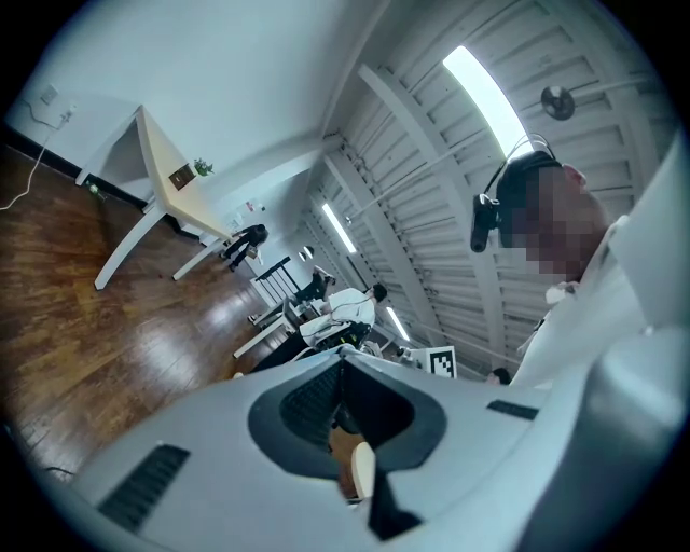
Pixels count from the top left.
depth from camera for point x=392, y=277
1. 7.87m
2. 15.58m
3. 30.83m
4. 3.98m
4
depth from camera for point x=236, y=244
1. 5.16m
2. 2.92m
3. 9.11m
2
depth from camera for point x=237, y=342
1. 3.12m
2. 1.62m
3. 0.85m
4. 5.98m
2
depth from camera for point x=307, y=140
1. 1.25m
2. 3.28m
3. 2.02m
3
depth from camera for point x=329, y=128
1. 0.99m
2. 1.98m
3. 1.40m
2
